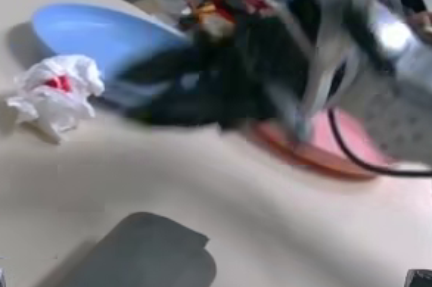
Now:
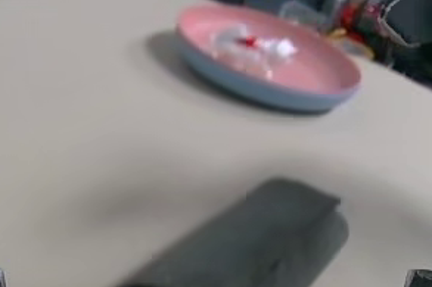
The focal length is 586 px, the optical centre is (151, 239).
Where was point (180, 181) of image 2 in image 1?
[35, 206]
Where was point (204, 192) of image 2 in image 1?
[62, 217]
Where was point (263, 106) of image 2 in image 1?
[128, 106]
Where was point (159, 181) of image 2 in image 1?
[12, 208]
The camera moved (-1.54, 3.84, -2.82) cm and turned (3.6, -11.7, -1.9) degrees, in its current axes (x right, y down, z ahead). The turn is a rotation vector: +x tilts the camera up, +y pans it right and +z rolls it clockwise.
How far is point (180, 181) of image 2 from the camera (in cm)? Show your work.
Match in image 1: (35, 206)
Lens distortion: small
With the camera's turn undone = (35, 206) rotated by (-3.6, 11.7, 1.9) degrees = (157, 241)
Disparity in y = 241 - 181 = 60 px
Pixels from centre = 241 - 239 = 2 px
Depth = (focal length * move down - pixels from centre * move ahead) / disparity = (586 * 3.84 - 2 * (-2.82)) / 60 = (2250.24 - (-5.64)) / 60 = 2255.88 / 60 = 37.6 cm
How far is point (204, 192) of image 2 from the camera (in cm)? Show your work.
Match in image 1: (62, 217)
Lens distortion: small
With the camera's turn undone = (62, 217) rotated by (-3.6, 11.7, 1.9) degrees = (183, 253)
Disparity in y = 253 - 192 = 61 px
Pixels from centre = 253 - 239 = 14 px
Depth = (focal length * move down - pixels from centre * move ahead) / disparity = (586 * 3.84 - 14 * (-2.82)) / 61 = (2250.24 - (-39.48)) / 61 = 2289.72 / 61 = 37.5 cm
